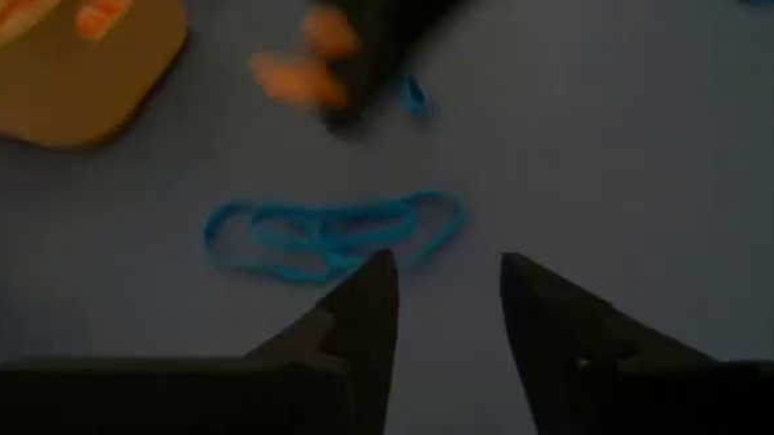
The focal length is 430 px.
<question>What advance is still needed to bring the fingertips level with the yellow bin at (85,12)?
[A] 37.4cm [B] 12.7cm [C] 21.8cm [D] 7.4cm</question>
<answer>B</answer>
<question>Check the wrist cam and decide if the hand goes up or down to aim at the yellow bin at (85,12).
[A] up [B] down</question>
<answer>A</answer>
<question>State the lateral offset of the yellow bin at (85,12) with respect to the gripper tips.
[A] 17.0cm left [B] 17.0cm right</question>
<answer>A</answer>
